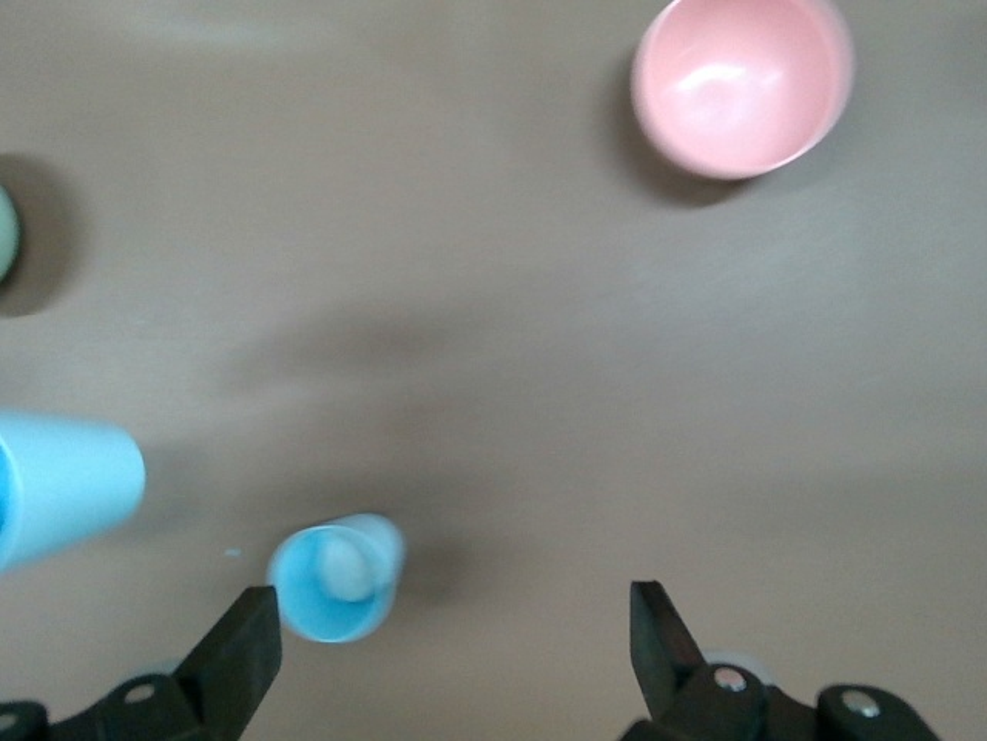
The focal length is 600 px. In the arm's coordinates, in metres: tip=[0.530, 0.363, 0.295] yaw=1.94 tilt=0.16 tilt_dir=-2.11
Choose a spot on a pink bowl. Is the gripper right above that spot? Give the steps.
Pink bowl: pixel (742, 84)
Going straight down, the gripper lands at: (519, 455)
Gap right in the image ~ 0.168 m
Gap up in the image ~ 0.271 m
Image right, in the arm's axes = (cos(yaw), sin(yaw)) = (cos(1.94), sin(1.94)) = (-0.361, 0.933)
Image up, in the arm's axes = (-sin(yaw), cos(yaw)) = (-0.933, -0.361)
Move = gap right * image right + gap up * image up = 0.168 * (-0.361, 0.933) + 0.271 * (-0.933, -0.361) = (-0.313, 0.059) m
Target = tip + move = (0.530, 0.363) + (-0.313, 0.059) = (0.217, 0.422) m
Distance to move = sqrt((-0.313)**2 + 0.059**2) = 0.319 m
Lined up (within 0.02 m)? 0.319 >= 0.02, so no
